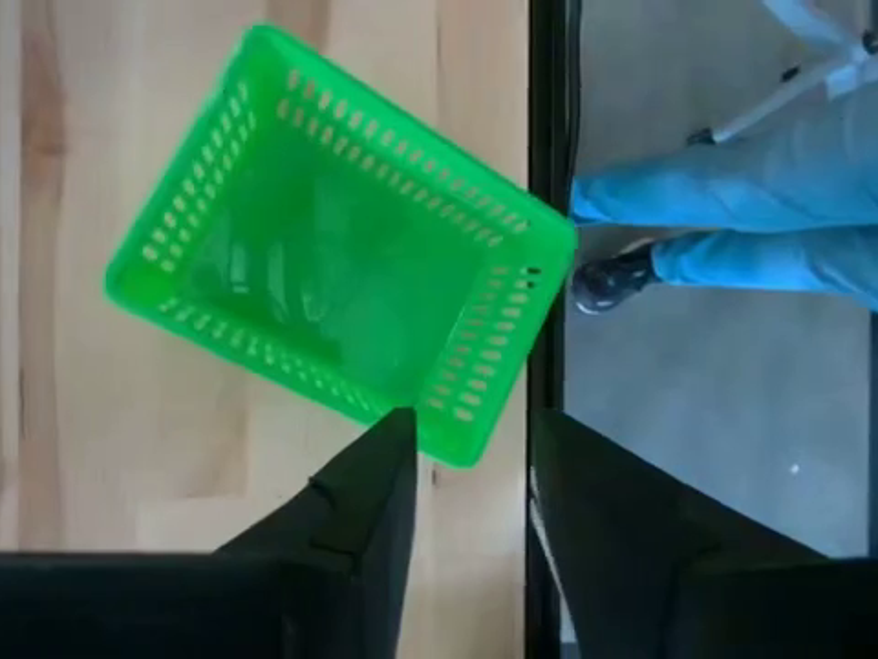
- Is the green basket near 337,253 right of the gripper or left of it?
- Left.
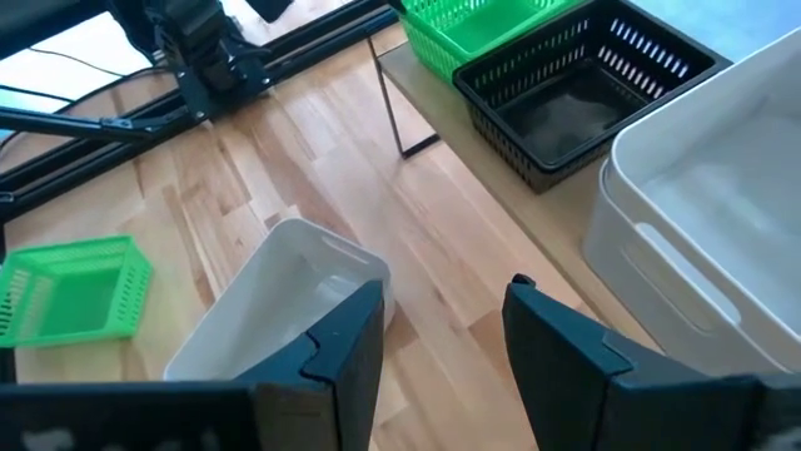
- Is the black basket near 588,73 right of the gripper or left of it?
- Right.
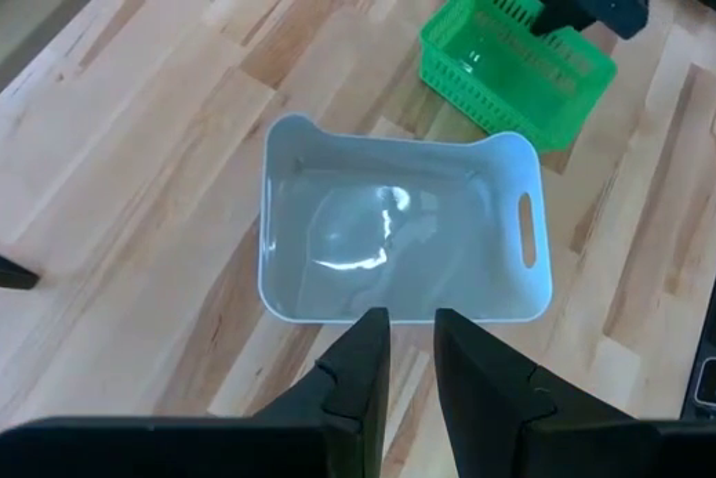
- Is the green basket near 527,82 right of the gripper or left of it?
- Right.
